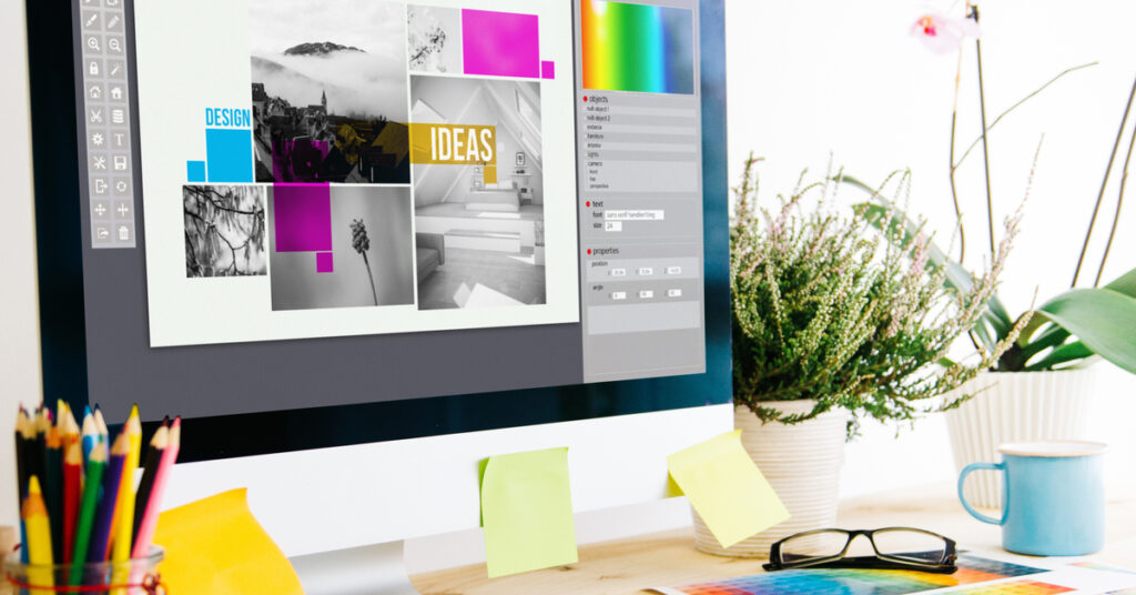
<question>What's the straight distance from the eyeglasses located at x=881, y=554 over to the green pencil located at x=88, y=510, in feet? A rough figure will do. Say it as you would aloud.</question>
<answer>Two feet.</answer>
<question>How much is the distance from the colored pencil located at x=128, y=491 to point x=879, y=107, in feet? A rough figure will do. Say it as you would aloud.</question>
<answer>Four feet.</answer>
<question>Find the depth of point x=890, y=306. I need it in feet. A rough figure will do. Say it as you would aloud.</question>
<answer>Four feet.</answer>
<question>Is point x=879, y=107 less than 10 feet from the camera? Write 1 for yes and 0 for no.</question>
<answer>1</answer>
